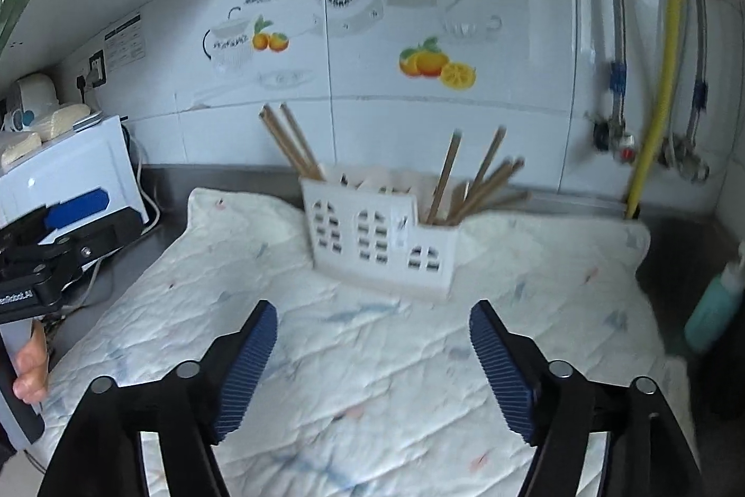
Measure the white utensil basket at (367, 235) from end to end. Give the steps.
Physical size ≈ 18.7 cm
Endpoints: (306, 218), (457, 240)
Size in pixels = sqrt((457 - 306)^2 + (240 - 218)^2) = 153 px
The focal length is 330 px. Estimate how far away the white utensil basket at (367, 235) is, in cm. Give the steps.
Distance = focal length * physical size / size in pixels = 330 * 18.7 / 153 = 40.3 cm
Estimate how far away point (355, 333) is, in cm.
35.3
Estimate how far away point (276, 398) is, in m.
0.276
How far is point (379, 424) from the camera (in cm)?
25.3
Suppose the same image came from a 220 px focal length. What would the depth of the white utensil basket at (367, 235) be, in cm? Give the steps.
Distance = focal length * physical size / size in pixels = 220 * 18.7 / 153 = 26.9 cm
